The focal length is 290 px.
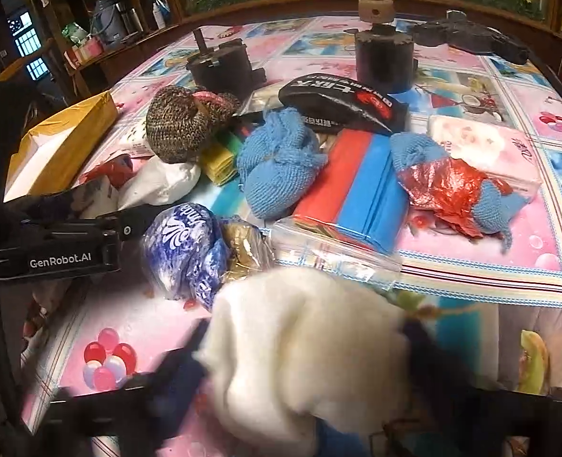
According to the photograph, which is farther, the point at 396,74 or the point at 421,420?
the point at 396,74

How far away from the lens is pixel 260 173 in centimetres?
15.5

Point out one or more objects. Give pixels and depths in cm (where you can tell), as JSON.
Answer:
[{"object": "table", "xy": [551, 276], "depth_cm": 10.7}, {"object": "clear zip bag", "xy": [336, 252]}, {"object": "white fluffy wad", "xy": [313, 342], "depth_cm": 8.9}, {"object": "blue vinda roll", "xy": [184, 247], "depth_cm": 13.7}]

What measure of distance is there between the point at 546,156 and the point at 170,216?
281mm

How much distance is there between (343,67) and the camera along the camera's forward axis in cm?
30.5

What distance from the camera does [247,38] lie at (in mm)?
486

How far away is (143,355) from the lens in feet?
0.448

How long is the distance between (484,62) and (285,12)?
1.110m

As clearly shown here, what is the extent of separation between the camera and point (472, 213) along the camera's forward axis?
0.394 feet

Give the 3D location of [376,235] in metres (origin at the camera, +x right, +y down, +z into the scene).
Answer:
(0.047, 0.003, 0.137)

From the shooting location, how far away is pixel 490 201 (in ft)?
0.369

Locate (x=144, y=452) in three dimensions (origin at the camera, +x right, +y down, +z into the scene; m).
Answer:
(-0.032, 0.049, 0.045)

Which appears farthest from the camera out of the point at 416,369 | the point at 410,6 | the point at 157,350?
the point at 410,6

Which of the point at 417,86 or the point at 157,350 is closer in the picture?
the point at 157,350

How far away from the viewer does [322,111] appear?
0.196 metres

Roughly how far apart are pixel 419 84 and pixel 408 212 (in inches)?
7.40

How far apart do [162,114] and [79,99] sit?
2.367 m

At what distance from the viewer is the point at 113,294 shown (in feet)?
0.547
